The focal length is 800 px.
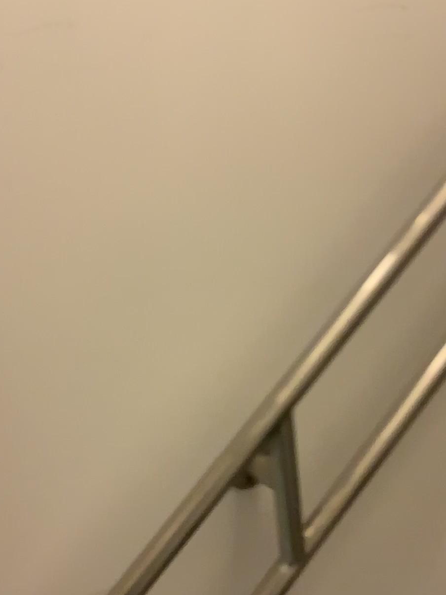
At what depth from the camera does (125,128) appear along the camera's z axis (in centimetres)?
85

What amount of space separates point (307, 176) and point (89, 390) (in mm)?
376

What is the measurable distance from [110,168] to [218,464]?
35 cm

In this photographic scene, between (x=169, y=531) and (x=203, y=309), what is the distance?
0.85ft

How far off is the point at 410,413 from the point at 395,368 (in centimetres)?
10

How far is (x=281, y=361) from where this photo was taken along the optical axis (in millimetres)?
1021

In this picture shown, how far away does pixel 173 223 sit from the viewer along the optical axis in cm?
91

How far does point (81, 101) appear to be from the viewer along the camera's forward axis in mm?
822

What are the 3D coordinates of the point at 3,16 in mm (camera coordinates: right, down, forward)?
(-207, -264, 767)

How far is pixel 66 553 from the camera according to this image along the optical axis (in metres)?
0.91

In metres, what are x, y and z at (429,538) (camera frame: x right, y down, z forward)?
(0.33, 0.39, 1.26)

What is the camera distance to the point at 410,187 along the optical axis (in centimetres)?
110

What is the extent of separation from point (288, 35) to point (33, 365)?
0.48 m

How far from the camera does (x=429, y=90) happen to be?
108 centimetres

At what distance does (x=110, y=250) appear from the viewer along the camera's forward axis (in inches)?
34.2

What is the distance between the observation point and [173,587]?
998 mm

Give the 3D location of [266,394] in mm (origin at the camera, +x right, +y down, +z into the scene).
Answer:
(52, 116, 948)

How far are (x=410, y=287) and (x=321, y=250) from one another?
181 millimetres
